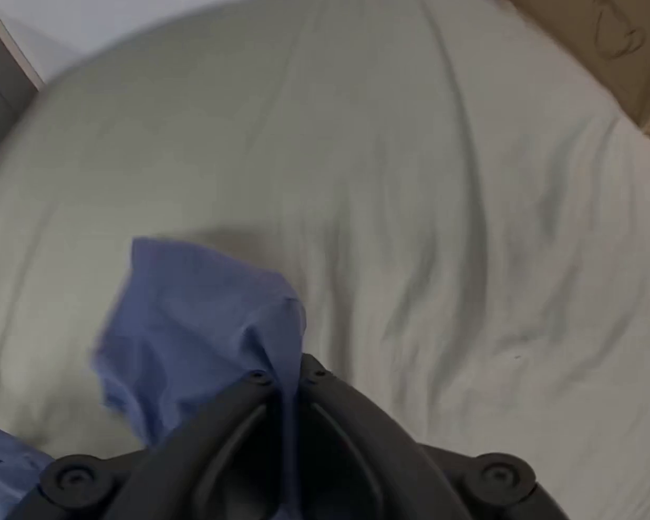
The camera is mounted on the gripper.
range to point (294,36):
40.0cm
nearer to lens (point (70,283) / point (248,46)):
Point (70,283)
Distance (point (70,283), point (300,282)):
25.1cm
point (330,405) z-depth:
7.9cm
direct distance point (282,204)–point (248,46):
35.5cm
